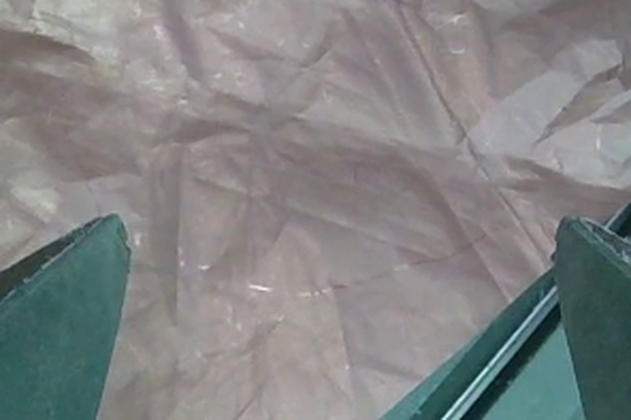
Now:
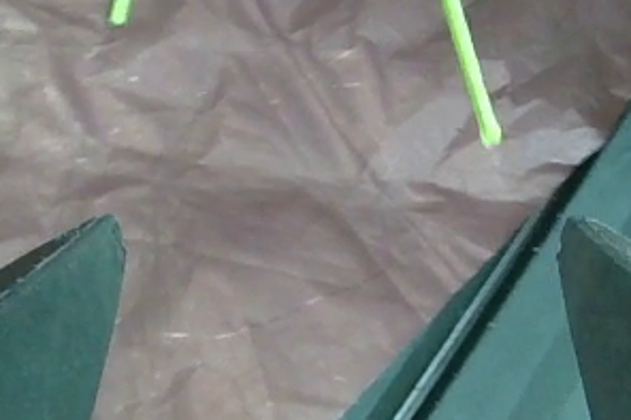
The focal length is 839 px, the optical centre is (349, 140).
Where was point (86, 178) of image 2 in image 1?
[185, 120]
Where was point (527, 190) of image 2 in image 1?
[626, 178]
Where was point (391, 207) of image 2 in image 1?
[486, 181]
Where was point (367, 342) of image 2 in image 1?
[447, 315]
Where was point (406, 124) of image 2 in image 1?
[509, 97]
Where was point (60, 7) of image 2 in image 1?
out of view
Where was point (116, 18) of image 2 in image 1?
out of view
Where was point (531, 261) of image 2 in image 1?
hidden
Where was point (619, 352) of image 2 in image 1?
on the gripper
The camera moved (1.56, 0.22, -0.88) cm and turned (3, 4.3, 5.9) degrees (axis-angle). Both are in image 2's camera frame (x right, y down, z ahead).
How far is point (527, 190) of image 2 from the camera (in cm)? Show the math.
Same point in image 1: (626, 178)
Lens distortion: small
Without the rotation = (626, 178) rotated by (-3, -4.3, -5.9) degrees = (563, 196)
Shift in x = 563 − 527 = 36 px
Pixels from centre = 563 − 349 = 214 px
Depth = (focal length × move right − pixels from centre × move ahead) ÷ shift = (839 × 1.56 − 214 × (-0.88)) ÷ 36 = (1308.84 − (-188.32)) ÷ 36 = 1497.16 ÷ 36 = 41.6 cm
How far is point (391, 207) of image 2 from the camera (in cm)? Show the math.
Same point in image 1: (486, 181)
Lens distortion: small
Without the rotation = (486, 181) rotated by (-3, -4.3, -5.9) degrees = (428, 214)
Shift in x = 428 − 391 = 37 px
Pixels from centre = 428 − 349 = 79 px
Depth = (focal length × move right − pixels from centre × move ahead) ÷ shift = (839 × 1.56 − 79 × (-0.88)) ÷ 37 = (1308.84 − (-69.52)) ÷ 37 = 1378.36 ÷ 37 = 37.3 cm
